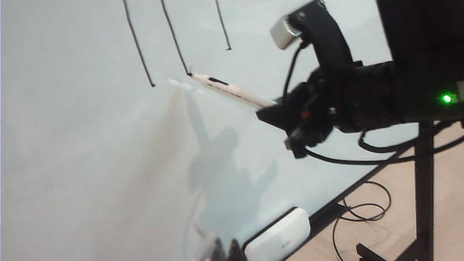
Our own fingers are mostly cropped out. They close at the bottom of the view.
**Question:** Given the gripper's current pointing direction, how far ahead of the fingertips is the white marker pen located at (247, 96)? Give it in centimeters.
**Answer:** Approximately 28.5 centimeters.

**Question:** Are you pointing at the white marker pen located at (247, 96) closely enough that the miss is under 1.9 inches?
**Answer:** No.

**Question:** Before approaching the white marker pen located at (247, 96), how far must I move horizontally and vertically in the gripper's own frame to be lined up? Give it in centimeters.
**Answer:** Left 0.6 centimeters / down 9.9 centimeters.

